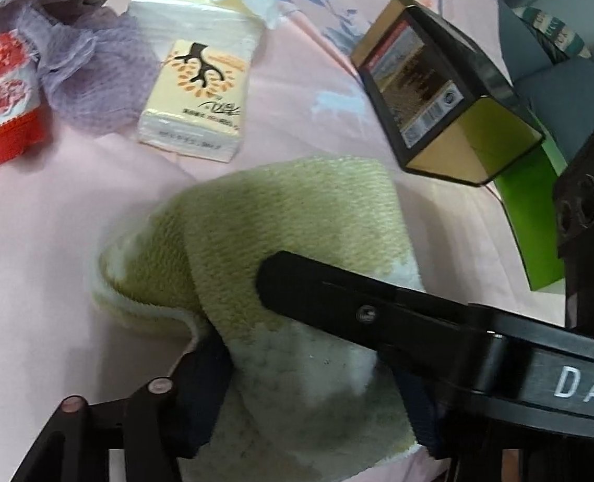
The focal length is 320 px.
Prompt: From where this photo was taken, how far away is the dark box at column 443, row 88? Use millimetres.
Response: 185

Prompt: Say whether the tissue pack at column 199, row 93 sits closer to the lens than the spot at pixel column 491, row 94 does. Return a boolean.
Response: True

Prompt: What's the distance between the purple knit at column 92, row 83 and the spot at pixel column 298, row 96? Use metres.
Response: 0.145

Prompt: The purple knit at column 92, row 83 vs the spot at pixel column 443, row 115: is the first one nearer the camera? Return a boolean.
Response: True

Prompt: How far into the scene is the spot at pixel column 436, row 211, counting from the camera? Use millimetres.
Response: 229

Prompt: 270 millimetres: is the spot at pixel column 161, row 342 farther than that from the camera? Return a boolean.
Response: False

